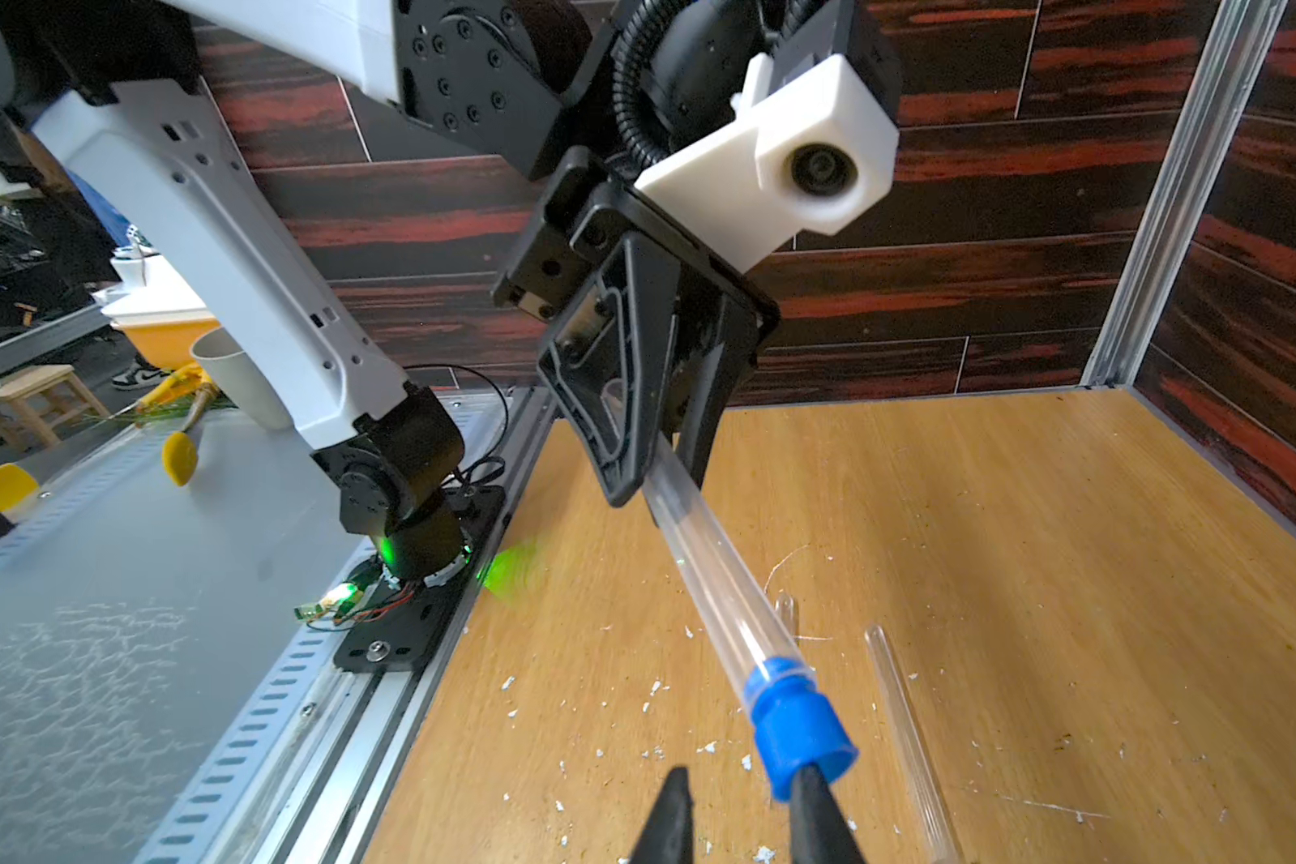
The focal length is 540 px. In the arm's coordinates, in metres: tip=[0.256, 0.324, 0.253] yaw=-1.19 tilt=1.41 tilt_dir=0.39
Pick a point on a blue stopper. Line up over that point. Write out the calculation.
Blue stopper: at (798, 732)
Going straight down, the gripper lands: below the image
Offset right in the image ≈ 0.012 m
Offset up in the image ≈ 0.007 m
Image right, in the arm's axes = (cos(yaw), sin(yaw)) = (cos(-1.19), sin(-1.19)) = (0.372, -0.928)
Image up, in the arm's axes = (-sin(yaw), cos(yaw)) = (0.928, 0.372)
Move = offset right × image right + offset up × image up = 0.012 × (0.372, -0.928) + 0.007 × (0.928, 0.372) = (0.011, -0.009) m
New position = tip + move = (0.256, 0.324) + (0.011, -0.009) = (0.267, 0.315) m
Distance to move = √(0.011² + (-0.009)²) = 0.014 m
Already lined up (within 0.02 m)? 0.014 < 0.02, so yes
